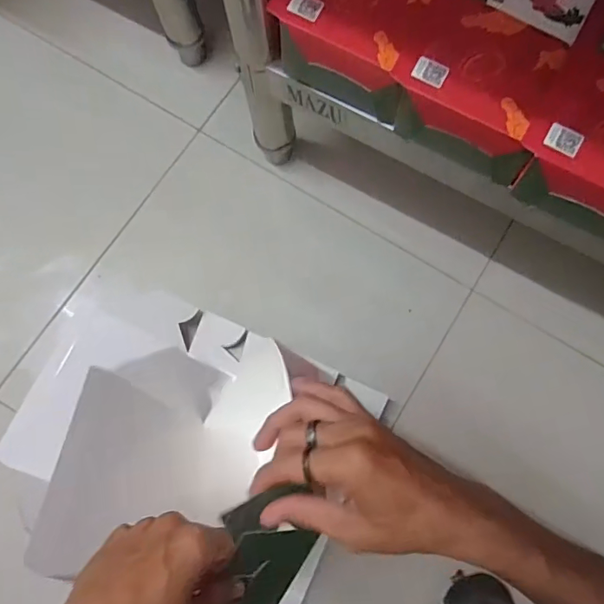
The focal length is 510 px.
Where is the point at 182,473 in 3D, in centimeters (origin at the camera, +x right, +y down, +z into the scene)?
(-11.2, 16.2, 48.3)

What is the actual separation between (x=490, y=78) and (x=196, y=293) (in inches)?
17.13

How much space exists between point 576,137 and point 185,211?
46.6cm

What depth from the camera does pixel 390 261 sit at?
0.668 metres

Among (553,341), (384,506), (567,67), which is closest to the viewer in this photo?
(384,506)

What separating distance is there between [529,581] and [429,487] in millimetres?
72

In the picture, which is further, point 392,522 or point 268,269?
point 268,269

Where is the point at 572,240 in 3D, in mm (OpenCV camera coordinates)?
(241, -54, 440)

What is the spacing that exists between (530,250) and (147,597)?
52.0cm

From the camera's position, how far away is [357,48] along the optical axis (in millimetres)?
396

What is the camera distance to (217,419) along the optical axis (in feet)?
1.675

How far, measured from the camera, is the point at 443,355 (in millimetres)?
580

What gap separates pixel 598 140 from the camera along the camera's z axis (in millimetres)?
364

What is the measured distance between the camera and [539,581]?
26.2cm

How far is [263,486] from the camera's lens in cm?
29.1

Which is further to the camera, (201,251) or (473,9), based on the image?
(201,251)

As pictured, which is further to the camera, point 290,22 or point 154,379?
point 154,379

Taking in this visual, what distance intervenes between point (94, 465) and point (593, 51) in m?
0.522

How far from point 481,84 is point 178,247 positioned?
0.423 m

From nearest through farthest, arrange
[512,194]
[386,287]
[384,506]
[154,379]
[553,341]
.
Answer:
[384,506], [512,194], [154,379], [553,341], [386,287]

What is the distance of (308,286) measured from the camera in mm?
697

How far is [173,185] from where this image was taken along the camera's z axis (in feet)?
2.172

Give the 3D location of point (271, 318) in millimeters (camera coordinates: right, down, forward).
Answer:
(-40, 23, 690)
